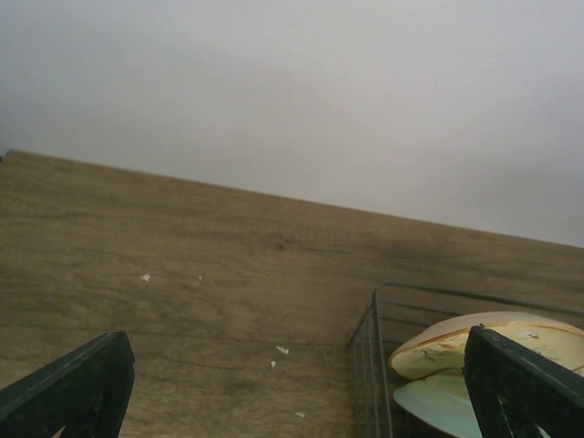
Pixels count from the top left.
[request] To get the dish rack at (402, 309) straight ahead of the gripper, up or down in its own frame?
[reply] down
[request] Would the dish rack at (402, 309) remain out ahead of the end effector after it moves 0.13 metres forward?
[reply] yes
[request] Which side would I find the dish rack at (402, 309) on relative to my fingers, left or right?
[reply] right
